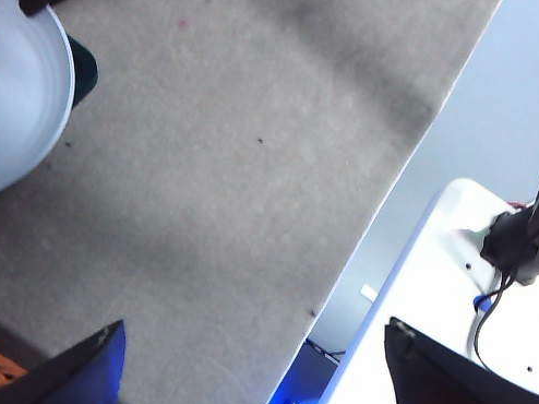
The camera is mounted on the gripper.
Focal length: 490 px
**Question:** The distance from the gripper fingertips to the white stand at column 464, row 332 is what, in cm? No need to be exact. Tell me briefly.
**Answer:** roughly 37 centimeters

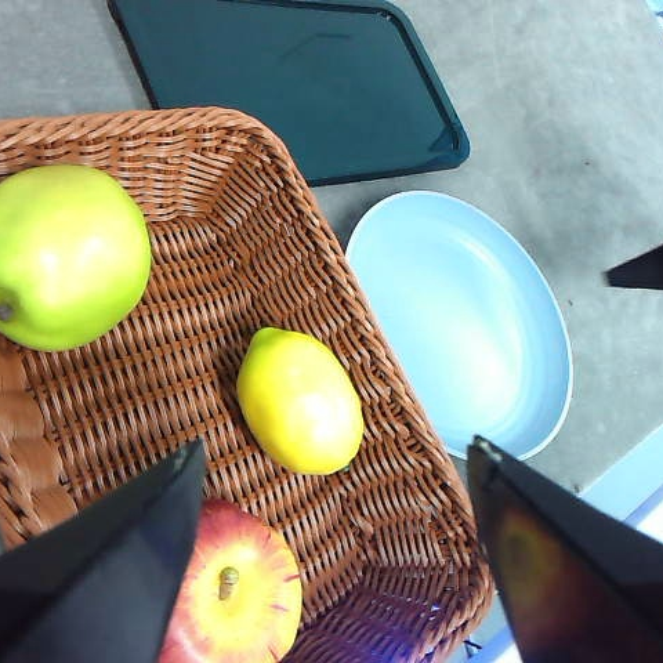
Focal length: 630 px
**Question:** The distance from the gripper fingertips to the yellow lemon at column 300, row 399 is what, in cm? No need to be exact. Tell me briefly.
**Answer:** roughly 16 centimeters

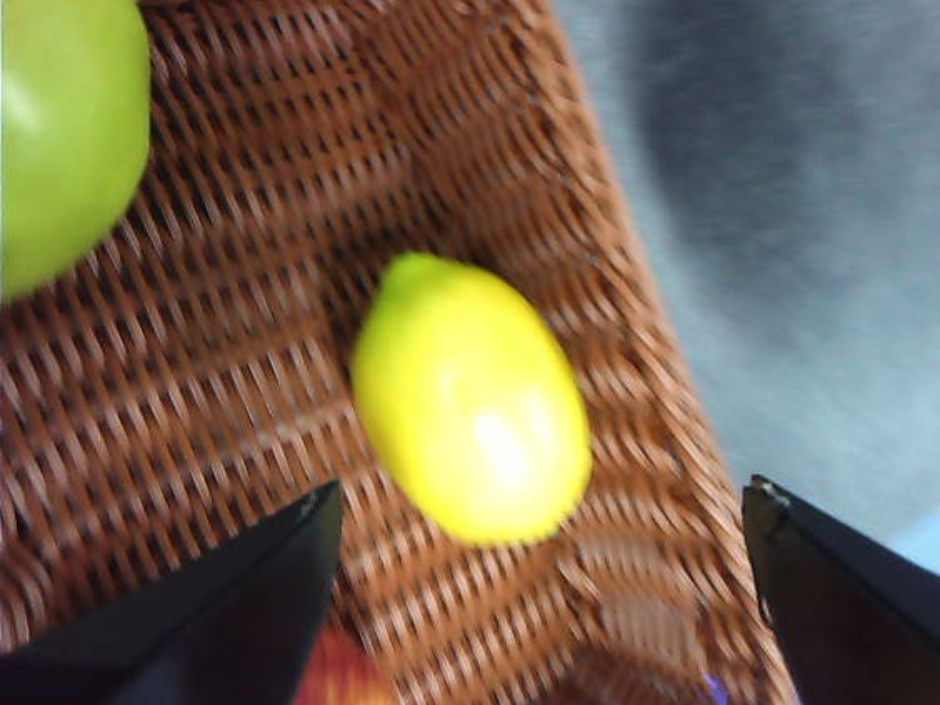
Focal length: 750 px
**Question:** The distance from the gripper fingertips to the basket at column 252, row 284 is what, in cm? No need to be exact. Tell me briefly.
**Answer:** roughly 12 centimeters

